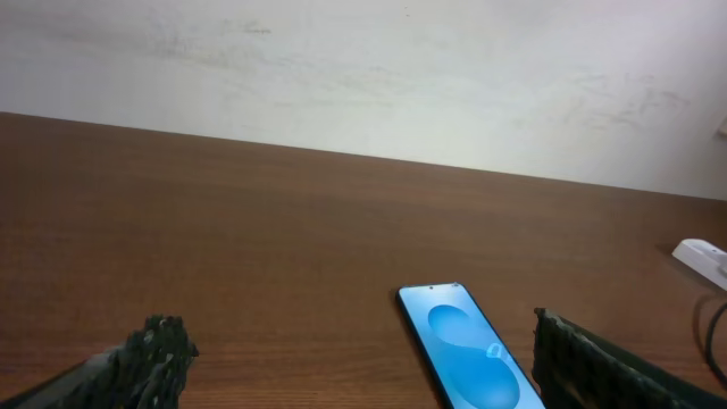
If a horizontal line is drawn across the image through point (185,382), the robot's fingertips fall above it.
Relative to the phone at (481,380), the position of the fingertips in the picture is higher.
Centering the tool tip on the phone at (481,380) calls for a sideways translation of 9.1cm to the right.
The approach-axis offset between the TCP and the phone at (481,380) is 12.5cm.
